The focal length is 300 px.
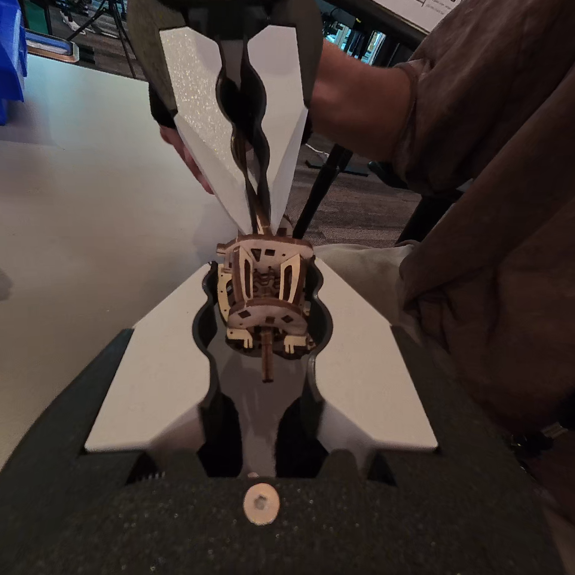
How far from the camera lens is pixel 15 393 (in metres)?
0.14

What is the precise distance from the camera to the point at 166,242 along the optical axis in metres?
0.24

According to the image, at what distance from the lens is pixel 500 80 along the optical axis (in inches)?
10.56

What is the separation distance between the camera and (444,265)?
337mm

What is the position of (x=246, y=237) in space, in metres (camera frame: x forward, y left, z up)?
(0.122, 0.017, 0.020)

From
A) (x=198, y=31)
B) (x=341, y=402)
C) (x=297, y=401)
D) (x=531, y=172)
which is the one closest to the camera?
(x=341, y=402)

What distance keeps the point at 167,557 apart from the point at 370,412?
47 mm

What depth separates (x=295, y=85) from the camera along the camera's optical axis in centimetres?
14.3

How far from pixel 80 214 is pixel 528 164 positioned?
357mm

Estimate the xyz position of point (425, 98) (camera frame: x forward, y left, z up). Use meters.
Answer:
(0.303, -0.129, 0.179)

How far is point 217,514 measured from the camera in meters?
0.05

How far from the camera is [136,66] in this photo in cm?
227.2

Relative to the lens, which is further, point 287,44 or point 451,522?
point 287,44

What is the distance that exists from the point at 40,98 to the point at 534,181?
493mm

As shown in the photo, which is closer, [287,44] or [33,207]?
[287,44]

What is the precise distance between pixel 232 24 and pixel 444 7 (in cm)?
43.4

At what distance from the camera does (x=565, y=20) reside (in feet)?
0.79

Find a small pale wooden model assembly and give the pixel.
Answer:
[265, 297]
